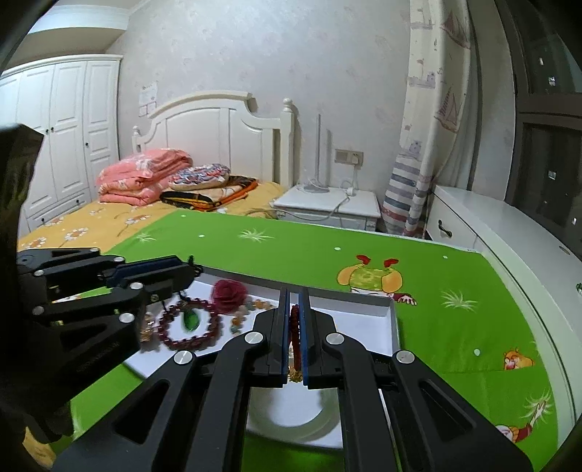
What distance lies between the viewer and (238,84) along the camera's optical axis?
1.238 m

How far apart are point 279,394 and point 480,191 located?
104.2cm

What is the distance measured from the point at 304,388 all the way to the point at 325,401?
0.029 metres

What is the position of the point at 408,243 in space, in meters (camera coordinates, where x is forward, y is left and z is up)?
(0.419, -0.237, -0.006)

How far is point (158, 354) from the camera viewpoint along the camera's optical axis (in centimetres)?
19.0

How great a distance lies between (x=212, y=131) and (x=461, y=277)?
162.2cm

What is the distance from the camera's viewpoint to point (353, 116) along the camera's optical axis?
116.5 centimetres

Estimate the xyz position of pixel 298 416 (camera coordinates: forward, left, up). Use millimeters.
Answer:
(146, -5, -149)

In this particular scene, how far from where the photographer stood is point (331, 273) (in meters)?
0.336

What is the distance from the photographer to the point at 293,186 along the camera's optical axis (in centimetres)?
145.8

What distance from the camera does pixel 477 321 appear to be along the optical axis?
21.8 cm

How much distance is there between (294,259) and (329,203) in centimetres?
77.9

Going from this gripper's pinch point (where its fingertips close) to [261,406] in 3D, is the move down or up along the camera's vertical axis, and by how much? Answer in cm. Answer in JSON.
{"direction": "down", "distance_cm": 10.7}

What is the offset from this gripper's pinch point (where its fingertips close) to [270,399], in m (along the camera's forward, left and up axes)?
(0.032, 0.020, -0.104)

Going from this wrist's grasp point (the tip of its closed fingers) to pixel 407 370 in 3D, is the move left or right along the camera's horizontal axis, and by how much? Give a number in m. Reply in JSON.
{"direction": "right", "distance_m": 0.035}

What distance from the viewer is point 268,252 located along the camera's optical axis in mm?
391

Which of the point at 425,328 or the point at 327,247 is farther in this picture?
the point at 327,247

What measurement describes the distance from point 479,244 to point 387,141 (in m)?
0.988

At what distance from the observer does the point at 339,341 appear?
0.074m

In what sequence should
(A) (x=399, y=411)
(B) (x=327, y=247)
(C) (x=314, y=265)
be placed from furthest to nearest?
(B) (x=327, y=247) > (C) (x=314, y=265) > (A) (x=399, y=411)

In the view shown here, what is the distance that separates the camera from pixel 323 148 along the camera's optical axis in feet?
4.265

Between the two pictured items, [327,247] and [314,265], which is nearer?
[314,265]

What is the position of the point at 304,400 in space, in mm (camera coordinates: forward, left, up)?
(161, -11, -141)

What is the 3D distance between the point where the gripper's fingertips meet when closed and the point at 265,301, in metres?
0.148

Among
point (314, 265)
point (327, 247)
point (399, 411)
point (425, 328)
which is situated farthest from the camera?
point (327, 247)

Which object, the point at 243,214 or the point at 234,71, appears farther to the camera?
the point at 234,71

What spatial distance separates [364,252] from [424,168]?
0.590 m
